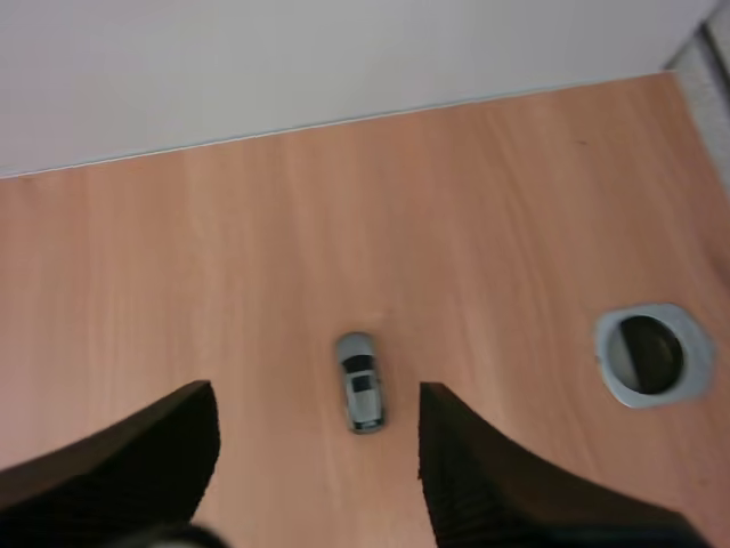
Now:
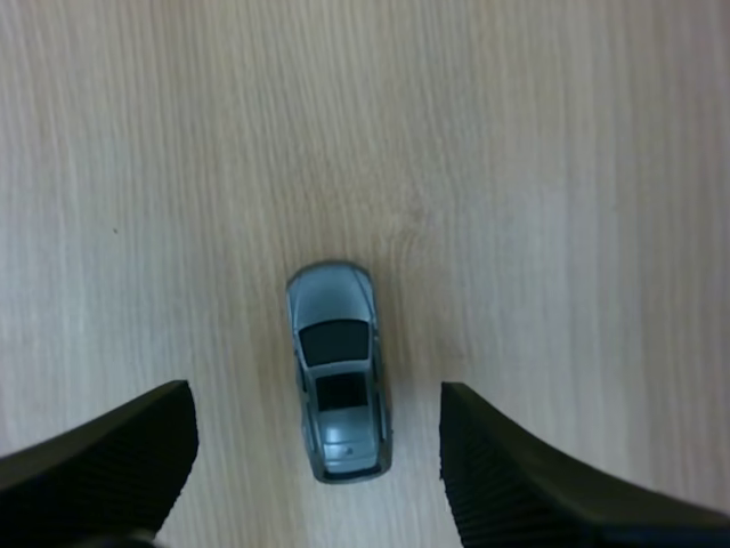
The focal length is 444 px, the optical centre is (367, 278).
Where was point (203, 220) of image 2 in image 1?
[297, 319]
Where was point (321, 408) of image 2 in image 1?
[354, 391]
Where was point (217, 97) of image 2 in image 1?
[303, 267]
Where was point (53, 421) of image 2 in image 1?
[221, 419]
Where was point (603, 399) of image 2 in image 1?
[487, 392]
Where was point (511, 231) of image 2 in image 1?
[434, 316]
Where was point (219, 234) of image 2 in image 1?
[304, 325]
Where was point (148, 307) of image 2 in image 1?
[270, 360]
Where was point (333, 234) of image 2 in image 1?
[355, 322]
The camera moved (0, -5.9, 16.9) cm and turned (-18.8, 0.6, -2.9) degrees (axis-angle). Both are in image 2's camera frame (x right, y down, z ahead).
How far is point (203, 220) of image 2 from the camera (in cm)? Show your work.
Same point in image 1: (297, 319)
Lens distortion: small
Without the rotation = (297, 319) rotated by (18.8, -0.6, 2.9) degrees = (292, 167)
Disparity in x = 292 - 203 = 89 px
Pixels from centre = 292 - 367 = -75 px
Depth = (focal length · move right - pixels from centre · move ahead) / disparity = (444 · 0 - (-75) · 16.9) / 89 = (0 - (-1267.5)) / 89 = 1267.5 / 89 = 14.2 cm
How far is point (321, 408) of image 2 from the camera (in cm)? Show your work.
Same point in image 1: (354, 391)
Lens distortion: small
Without the rotation = (354, 391) rotated by (18.8, -0.6, 2.9) degrees = (348, 242)
Disparity in y = 242 - 408 = -166 px
Pixels from centre = 242 - 278 = -36 px
Depth = (focal length · move down - pixels from centre · move ahead) / disparity = (444 · (-5.9) - (-36) · 16.9) / (-166) = (-2619.6 - (-608.4)) / (-166) = -2011.2 / (-166) = 12.1 cm
